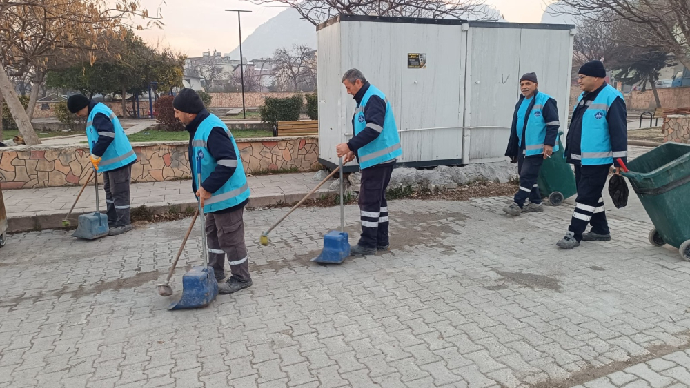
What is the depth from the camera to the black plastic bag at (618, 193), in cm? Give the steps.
Opposite edges: (613, 174), (624, 207)
Real size across the view ~ 34.1 cm
Size in the image = sqrt((624 - 613)**2 + (207 - 174)**2) = 35 px
Focal length ~ 510 px
Distance from the camera = focal length * real size / size in the image = 510 * 34.1 / 35 = 496.9 cm
